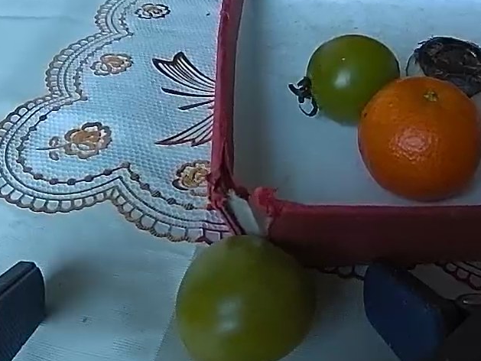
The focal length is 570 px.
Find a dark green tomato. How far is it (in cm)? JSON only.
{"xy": [349, 67], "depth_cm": 20.0}
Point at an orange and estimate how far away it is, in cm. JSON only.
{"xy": [421, 129], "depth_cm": 16.8}
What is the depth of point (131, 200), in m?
0.187
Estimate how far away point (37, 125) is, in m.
0.220
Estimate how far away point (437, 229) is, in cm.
14.5
